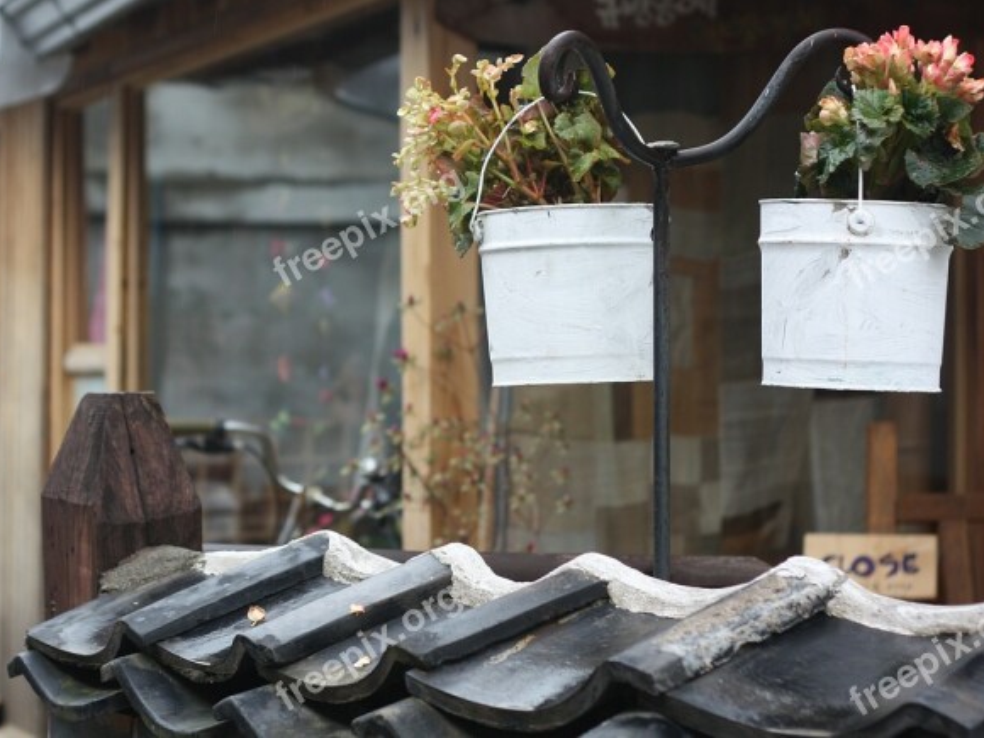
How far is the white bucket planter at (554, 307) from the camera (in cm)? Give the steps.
Opposite edges: (568, 204), (566, 385)
Actual span ≈ 19.8 cm
Span in pixels = √((568 − 566)² + (385 − 204)²) = 181 px
Focal length ≈ 1780 px
Depth = focal length × actual span ÷ span in pixels = 1780 × 19.8 ÷ 181 = 194.7 cm
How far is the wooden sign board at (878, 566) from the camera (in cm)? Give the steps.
Opposite edges: (802, 552), (938, 554)
Actual span ≈ 33.1 cm
Span in pixels = √((938 − 802)² + (554 − 552)²) = 136 px
Depth = focal length × actual span ÷ span in pixels = 1780 × 33.1 ÷ 136 = 433.2 cm
